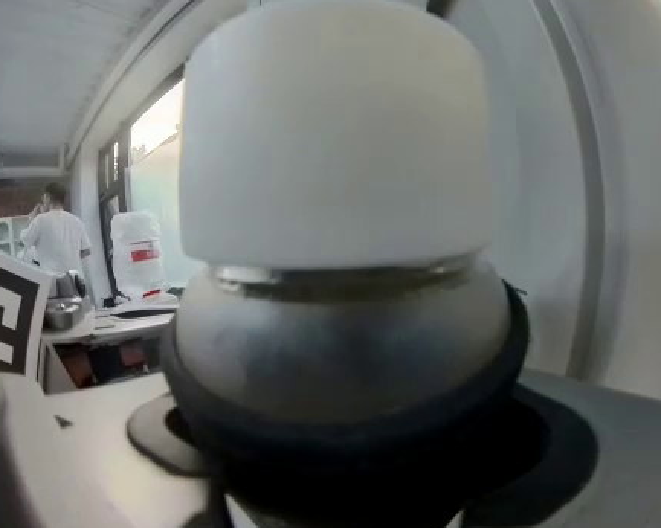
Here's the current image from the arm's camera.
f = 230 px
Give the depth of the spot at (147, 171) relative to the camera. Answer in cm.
~152.3 cm
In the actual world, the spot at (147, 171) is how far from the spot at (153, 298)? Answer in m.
~1.135 m
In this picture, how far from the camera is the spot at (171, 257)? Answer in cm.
~157.2 cm
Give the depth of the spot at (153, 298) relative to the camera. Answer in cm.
~109.3 cm
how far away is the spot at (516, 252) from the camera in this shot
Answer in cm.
~14.9 cm
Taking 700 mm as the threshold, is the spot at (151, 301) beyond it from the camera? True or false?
true
